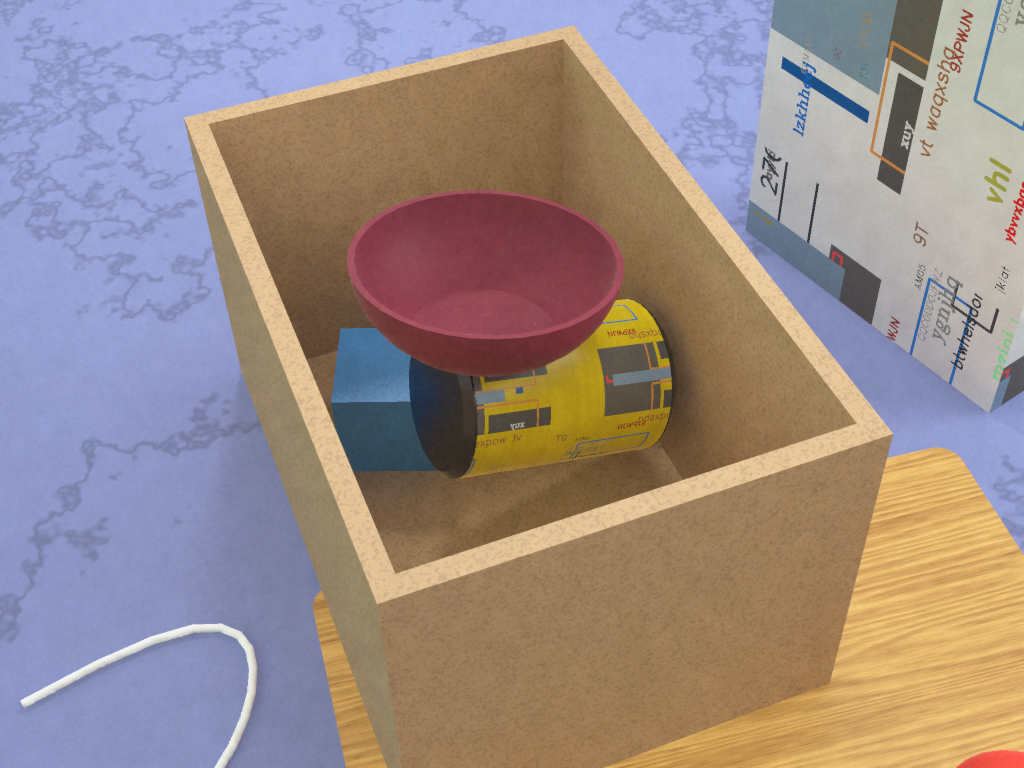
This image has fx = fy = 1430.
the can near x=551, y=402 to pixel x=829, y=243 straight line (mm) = 247
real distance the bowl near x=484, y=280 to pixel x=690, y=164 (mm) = 298
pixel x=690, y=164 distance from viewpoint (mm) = 919
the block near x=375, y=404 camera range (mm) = 705
